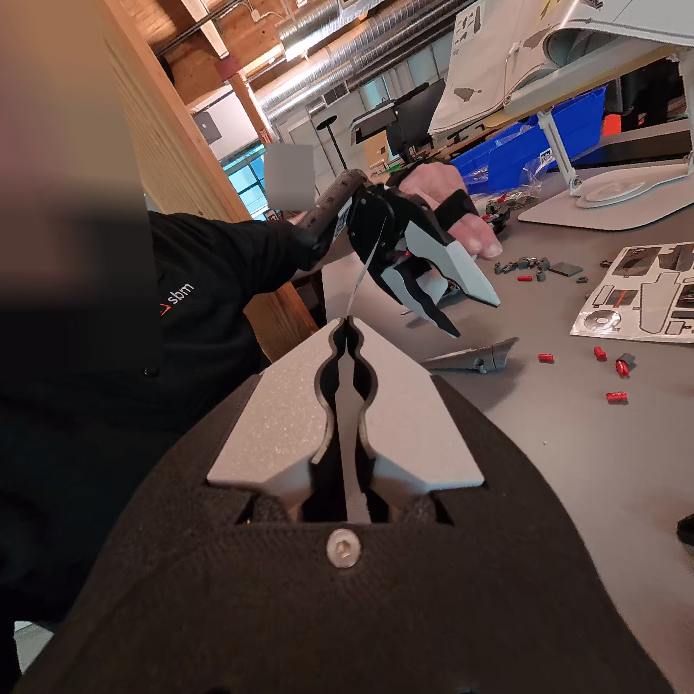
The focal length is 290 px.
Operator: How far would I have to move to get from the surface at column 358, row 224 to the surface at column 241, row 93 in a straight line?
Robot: Straight line: 562.8 centimetres.
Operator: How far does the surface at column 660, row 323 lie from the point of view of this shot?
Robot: Around 21.8 centimetres.
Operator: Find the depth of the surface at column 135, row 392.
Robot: Looks like 27.5 centimetres.
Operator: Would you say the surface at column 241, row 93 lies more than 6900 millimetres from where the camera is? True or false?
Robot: false
